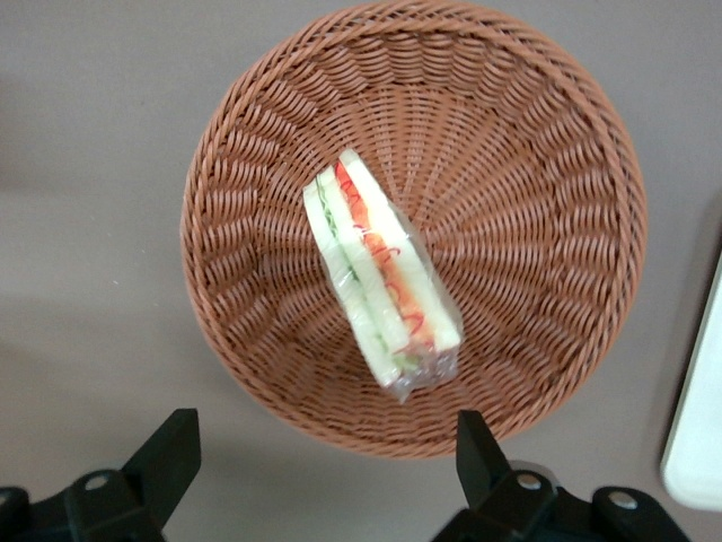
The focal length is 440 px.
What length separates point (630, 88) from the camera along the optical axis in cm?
29.9

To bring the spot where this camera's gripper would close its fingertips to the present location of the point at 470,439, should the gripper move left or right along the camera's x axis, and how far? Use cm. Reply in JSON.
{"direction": "right", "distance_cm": 4.3}

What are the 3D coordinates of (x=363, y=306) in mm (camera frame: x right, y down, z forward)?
(0, 16, 233)

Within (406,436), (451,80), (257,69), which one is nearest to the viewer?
(257,69)

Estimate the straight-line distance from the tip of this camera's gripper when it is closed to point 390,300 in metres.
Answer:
0.08

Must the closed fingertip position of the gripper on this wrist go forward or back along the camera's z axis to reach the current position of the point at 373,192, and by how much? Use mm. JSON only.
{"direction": "forward", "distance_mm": 85}

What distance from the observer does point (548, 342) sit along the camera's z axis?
31.1 cm

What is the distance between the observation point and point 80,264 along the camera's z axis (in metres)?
0.35

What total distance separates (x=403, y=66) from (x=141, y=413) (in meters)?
0.35

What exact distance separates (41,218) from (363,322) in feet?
0.93

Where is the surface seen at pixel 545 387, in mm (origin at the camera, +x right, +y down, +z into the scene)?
(125, 76, 300)

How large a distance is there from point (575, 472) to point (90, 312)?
42.5 cm

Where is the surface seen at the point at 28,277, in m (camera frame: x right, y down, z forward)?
(-0.271, 0.000, 0.352)

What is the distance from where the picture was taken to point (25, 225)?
1.122ft

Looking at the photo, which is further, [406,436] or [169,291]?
[169,291]

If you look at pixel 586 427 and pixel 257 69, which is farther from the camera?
pixel 586 427

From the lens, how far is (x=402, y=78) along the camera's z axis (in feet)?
0.95

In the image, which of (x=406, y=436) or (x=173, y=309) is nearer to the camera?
(x=406, y=436)

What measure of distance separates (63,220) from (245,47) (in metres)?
0.19

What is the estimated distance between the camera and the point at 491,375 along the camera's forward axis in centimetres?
32.8

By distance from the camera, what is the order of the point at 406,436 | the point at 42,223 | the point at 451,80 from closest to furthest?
the point at 451,80, the point at 406,436, the point at 42,223

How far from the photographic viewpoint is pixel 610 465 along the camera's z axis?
36.4 centimetres

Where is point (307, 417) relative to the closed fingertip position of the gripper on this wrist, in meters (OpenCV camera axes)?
(-0.028, 0.047, 0.147)

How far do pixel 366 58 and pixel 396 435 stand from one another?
0.836ft

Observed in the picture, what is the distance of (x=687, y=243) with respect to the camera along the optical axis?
1.052 ft

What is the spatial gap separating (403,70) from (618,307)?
0.21 metres

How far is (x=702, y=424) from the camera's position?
350mm
